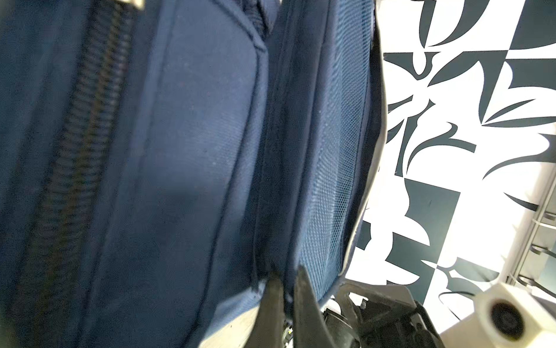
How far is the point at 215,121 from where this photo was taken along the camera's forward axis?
71 mm

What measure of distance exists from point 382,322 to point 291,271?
170 mm

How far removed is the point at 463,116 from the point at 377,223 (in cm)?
36.0

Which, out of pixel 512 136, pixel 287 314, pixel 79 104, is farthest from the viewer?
pixel 512 136

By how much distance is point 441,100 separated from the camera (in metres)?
0.508

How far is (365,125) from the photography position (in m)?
0.155

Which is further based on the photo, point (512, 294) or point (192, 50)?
point (512, 294)

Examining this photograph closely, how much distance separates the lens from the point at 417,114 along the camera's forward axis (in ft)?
1.781

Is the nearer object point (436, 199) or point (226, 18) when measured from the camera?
point (226, 18)

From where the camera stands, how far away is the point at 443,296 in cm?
56.7

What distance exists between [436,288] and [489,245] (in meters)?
0.179

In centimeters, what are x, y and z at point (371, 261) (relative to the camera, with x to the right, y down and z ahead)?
(31.9, 27.5, 66.8)

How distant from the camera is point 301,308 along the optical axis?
0.068 metres

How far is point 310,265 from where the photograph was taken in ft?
0.354

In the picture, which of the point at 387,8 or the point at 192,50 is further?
the point at 387,8

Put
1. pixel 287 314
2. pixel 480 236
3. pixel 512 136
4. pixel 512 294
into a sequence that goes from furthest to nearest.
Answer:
pixel 480 236 > pixel 512 136 > pixel 512 294 > pixel 287 314

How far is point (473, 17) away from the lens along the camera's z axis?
1.485 feet

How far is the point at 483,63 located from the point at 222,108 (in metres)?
0.685

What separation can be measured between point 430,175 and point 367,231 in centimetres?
24.6

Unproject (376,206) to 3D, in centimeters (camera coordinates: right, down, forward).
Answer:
(32.2, 9.7, 63.5)

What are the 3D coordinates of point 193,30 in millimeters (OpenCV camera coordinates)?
(-26, -41, 61)

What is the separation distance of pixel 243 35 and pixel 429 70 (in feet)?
2.127

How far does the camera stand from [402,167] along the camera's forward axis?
0.580 metres
